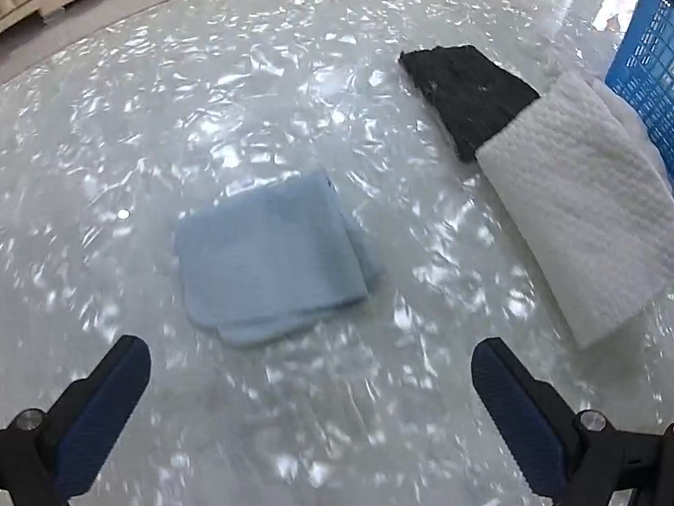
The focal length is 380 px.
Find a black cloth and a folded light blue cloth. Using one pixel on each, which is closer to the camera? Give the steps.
Black cloth: pixel (468, 92), depth ≈ 22.8 cm
Folded light blue cloth: pixel (272, 257), depth ≈ 19.0 cm
Compare the depths: 19.0 < 22.8
Closer to the camera: folded light blue cloth
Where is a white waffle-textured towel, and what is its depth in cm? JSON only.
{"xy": [583, 214], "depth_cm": 15.3}
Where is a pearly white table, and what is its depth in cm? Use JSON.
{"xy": [66, 133], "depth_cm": 23.3}
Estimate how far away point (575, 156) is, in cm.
15.8
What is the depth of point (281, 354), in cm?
17.1
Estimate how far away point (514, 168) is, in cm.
18.0
